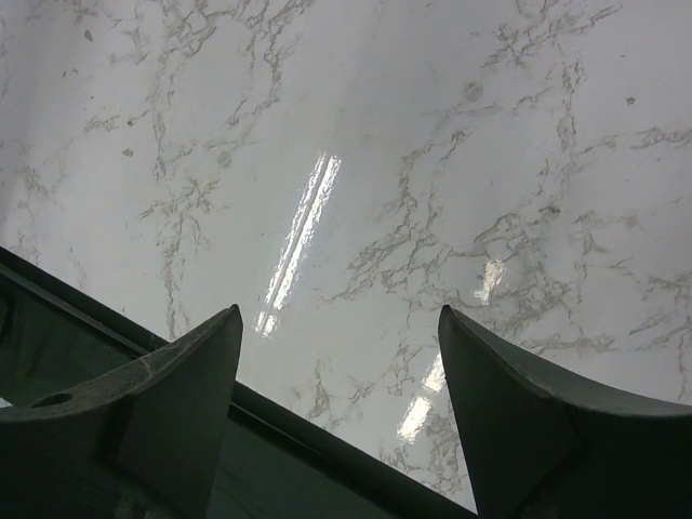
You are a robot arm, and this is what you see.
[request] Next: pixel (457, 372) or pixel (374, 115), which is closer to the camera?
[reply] It's pixel (457, 372).
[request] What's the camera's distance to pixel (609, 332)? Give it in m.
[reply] Looks like 0.283 m.
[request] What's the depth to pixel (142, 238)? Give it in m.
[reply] 0.367 m, roughly.
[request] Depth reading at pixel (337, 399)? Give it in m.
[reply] Looks like 0.339 m.
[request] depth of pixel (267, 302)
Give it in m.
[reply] About 0.344 m from the camera.
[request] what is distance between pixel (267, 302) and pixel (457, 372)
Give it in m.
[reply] It's about 0.236 m.
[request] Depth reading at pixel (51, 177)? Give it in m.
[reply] I'd say 0.384 m.
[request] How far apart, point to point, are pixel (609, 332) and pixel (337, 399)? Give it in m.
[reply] It comes to 0.202 m.
